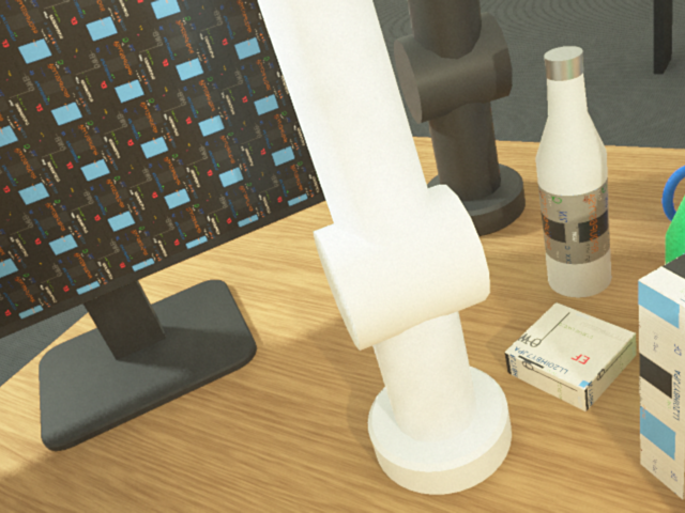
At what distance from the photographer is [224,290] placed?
2.644 ft

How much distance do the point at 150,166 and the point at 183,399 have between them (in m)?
0.225

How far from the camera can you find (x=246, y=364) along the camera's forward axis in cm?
70.4

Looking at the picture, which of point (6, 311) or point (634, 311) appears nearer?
point (634, 311)

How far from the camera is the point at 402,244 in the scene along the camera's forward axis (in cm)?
43.0

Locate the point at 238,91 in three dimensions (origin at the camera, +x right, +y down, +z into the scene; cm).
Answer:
(-9.7, -15.3, 65.5)

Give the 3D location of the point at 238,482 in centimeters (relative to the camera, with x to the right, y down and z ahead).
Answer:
(-8.6, 18.7, 58.5)

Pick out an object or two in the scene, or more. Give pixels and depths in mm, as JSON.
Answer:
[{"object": "monitor", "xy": [96, 188], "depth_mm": 648}, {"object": "bottle", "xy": [573, 183], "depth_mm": 592}, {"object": "box", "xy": [571, 355], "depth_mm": 569}]

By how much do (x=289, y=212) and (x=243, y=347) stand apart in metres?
0.147

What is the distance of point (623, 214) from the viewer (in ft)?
2.466

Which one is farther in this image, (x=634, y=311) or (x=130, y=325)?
(x=130, y=325)

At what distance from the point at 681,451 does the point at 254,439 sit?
1.132ft

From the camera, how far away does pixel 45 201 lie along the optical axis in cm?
63.6

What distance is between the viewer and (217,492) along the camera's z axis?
0.582 m

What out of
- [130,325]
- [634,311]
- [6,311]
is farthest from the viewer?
[130,325]

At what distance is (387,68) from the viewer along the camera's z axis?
418mm

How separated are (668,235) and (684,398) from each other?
120 mm

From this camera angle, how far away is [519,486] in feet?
1.684
